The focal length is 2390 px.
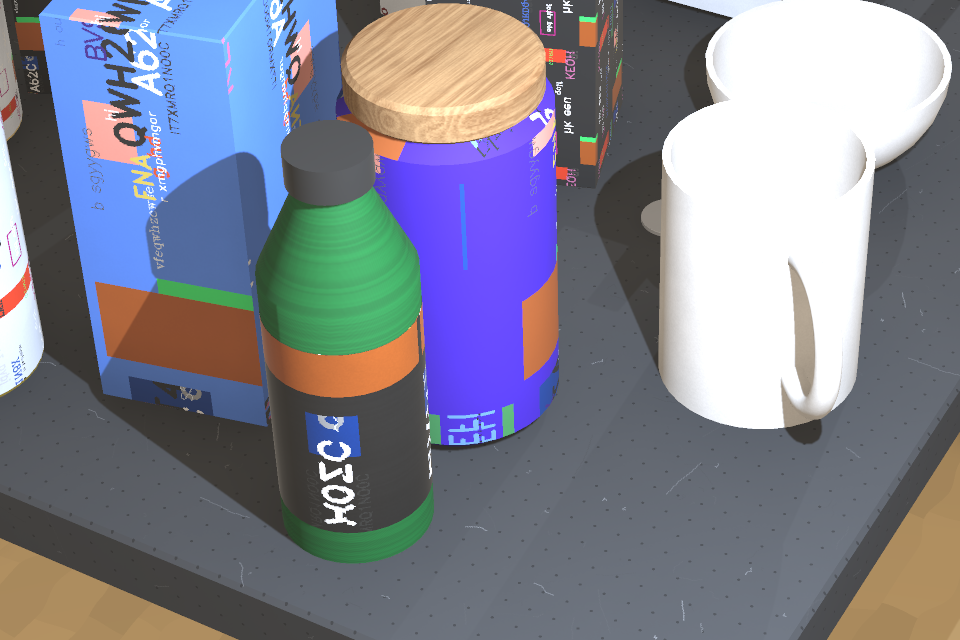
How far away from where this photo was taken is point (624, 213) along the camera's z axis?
1008mm

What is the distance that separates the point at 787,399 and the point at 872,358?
0.184ft

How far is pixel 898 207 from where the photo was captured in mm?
1006

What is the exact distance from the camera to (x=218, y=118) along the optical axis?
822 mm

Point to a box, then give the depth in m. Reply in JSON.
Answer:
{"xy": [183, 179], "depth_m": 0.844}

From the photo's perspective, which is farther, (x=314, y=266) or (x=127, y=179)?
(x=127, y=179)

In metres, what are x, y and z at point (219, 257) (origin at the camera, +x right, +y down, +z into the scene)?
(-0.094, -0.023, 0.861)

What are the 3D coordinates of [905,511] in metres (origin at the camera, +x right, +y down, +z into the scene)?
(0.160, 0.072, 0.897)

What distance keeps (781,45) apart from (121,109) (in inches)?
13.67

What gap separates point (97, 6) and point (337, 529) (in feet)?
0.655

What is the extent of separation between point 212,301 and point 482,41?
5.55 inches

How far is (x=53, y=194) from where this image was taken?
103.2 centimetres

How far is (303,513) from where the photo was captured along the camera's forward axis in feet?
2.763

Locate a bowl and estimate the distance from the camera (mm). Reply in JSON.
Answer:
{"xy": [837, 65], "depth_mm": 1062}

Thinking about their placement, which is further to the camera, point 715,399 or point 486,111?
point 715,399

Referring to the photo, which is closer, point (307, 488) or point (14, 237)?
point (307, 488)

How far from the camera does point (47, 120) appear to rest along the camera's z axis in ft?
3.536

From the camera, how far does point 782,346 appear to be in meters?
0.874

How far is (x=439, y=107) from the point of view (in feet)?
2.626
